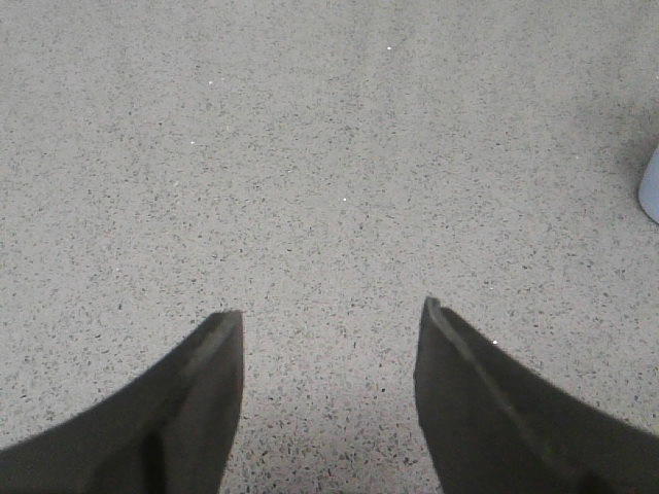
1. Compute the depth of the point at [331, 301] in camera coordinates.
Roughly 33.3 cm.
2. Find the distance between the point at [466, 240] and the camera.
About 36.4 cm.
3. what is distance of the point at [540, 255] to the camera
It's about 35.8 cm away.
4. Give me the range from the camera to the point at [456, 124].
Roughly 43.5 cm.
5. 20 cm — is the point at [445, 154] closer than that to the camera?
No
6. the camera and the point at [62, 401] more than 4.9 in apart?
Yes
